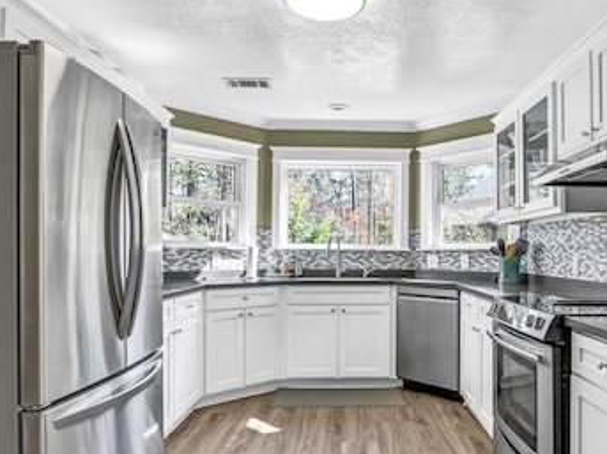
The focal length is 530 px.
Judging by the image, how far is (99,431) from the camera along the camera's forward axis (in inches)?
70.4

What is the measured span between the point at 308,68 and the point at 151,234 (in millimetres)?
1873

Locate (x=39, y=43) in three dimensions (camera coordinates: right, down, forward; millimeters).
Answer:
(-749, -518, 1603)

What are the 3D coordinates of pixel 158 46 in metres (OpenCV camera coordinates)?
(-0.87, -1.08, 3.36)

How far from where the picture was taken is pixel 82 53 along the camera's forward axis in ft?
10.1

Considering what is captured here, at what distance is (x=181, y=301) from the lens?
3.38m

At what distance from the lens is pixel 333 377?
4256 mm

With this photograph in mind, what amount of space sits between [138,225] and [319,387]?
2.75m

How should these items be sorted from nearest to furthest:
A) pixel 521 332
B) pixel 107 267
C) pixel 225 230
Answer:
pixel 107 267, pixel 521 332, pixel 225 230

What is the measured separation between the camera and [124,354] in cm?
195

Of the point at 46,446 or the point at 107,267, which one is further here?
the point at 107,267

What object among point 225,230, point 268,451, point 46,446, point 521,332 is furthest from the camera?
point 225,230

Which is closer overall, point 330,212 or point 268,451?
point 268,451

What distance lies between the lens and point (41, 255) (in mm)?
1547

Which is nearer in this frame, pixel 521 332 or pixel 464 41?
pixel 521 332

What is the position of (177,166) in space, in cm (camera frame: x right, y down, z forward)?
(-106, -49, 462)

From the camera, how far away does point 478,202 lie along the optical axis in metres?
4.60

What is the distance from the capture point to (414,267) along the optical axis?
4953mm

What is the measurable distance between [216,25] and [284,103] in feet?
4.88

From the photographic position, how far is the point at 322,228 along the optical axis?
5034 millimetres

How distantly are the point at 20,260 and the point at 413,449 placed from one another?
2.35m

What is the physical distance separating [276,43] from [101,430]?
2349 millimetres

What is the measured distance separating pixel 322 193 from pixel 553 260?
86.5 inches
